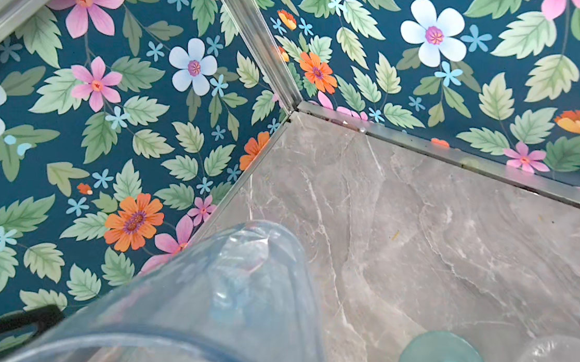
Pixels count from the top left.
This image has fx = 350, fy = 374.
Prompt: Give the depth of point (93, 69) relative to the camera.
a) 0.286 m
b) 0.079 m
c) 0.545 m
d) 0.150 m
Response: c) 0.545 m

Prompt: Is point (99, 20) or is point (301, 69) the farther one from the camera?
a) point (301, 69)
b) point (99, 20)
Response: a) point (301, 69)

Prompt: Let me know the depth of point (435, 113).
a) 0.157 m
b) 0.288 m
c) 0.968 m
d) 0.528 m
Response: d) 0.528 m

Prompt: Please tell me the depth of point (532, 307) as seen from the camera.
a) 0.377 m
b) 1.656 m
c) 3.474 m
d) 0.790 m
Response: a) 0.377 m

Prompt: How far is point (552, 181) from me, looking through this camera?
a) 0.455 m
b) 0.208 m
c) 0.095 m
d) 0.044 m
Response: a) 0.455 m

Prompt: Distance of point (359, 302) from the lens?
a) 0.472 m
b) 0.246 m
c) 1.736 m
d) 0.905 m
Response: a) 0.472 m

